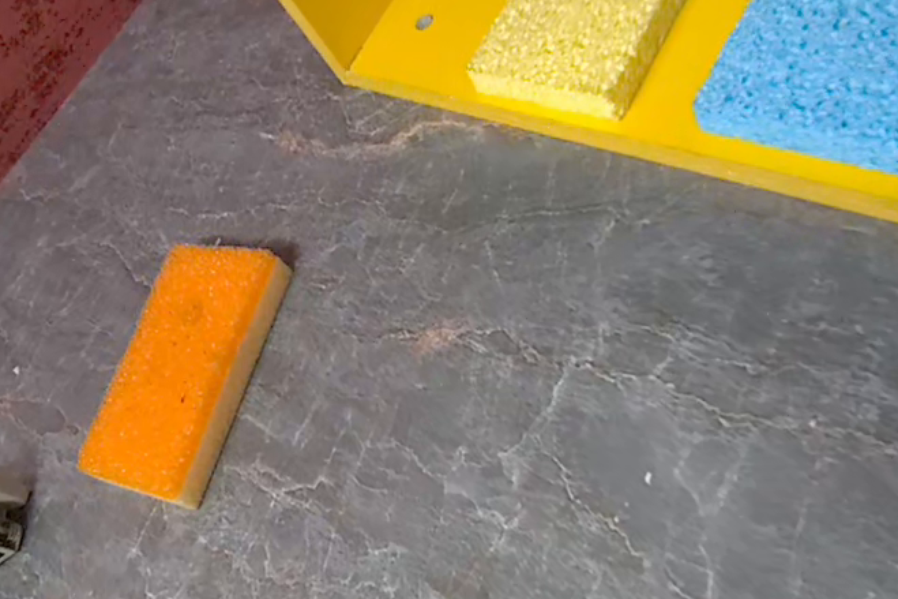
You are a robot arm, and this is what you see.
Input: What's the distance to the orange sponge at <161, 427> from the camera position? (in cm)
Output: 41.2 cm
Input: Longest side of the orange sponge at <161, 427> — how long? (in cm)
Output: 11.4 cm
